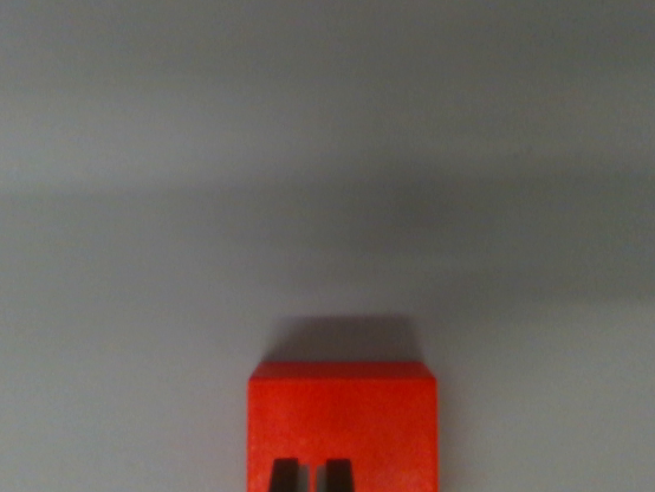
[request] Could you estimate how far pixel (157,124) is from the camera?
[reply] 18.8cm
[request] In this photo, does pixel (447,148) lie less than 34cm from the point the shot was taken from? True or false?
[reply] True
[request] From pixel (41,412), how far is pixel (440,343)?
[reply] 10.5cm
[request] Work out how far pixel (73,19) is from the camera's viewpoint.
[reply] 18.7cm
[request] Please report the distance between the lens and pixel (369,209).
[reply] 18.8cm
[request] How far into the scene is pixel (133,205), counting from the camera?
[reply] 18.8cm
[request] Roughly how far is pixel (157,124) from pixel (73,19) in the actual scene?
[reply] 3.5cm
